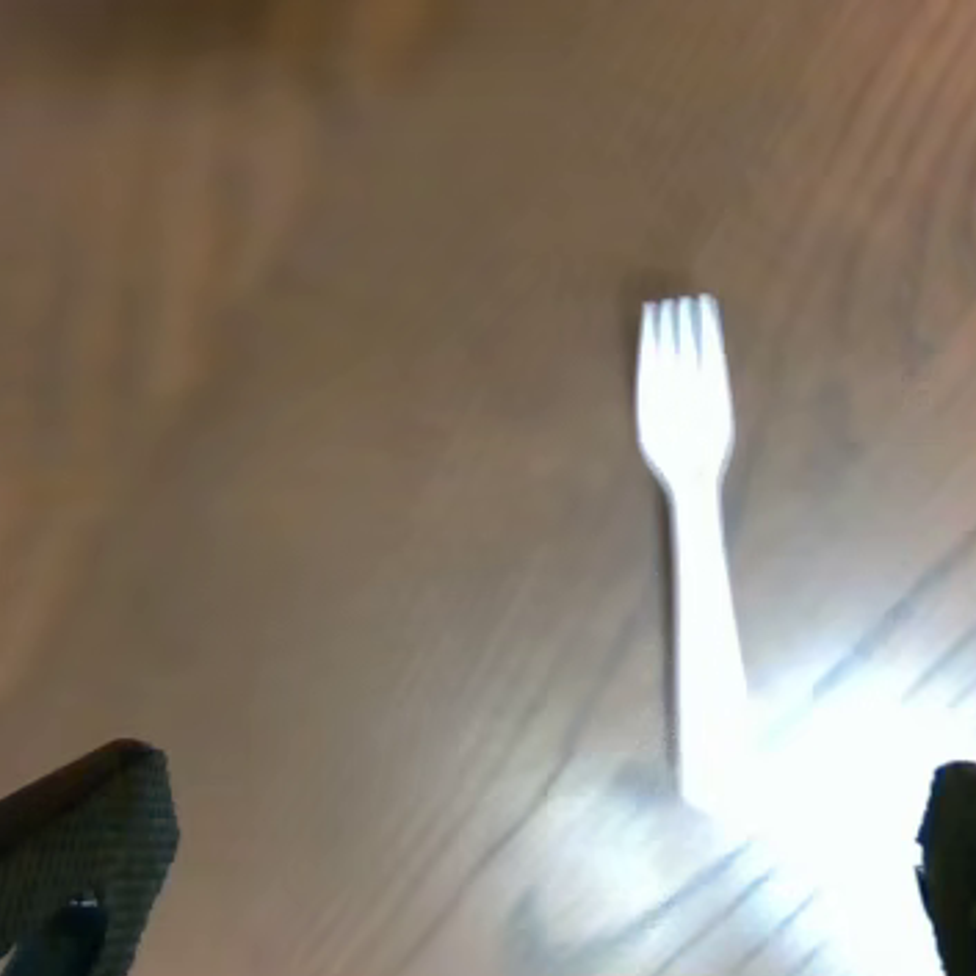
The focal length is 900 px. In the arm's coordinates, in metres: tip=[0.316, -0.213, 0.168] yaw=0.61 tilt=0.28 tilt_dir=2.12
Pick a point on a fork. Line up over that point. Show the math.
Fork: pixel (687, 391)
Going straight down, the gripper lands at: (532, 515)
Error right in the picture ≈ 0.046 m
Error up in the picture ≈ 0.038 m
Picture right, in the arm's axes = (cos(yaw), sin(yaw)) = (cos(0.61), sin(0.61)) = (0.820, 0.573)
Picture up, in the arm's axes = (-sin(yaw), cos(yaw)) = (-0.573, 0.820)
Move = error right × picture right + error up × picture up = 0.046 × (0.820, 0.573) + 0.038 × (-0.573, 0.820) = (0.016, 0.058) m
New position = tip + move = (0.316, -0.213) + (0.016, 0.058) = (0.332, -0.155) m
Length of the move = √(0.016² + 0.058²) = 0.060 m
Lined up before the move (within 0.02 m)? 0.060 ≥ 0.02, so no
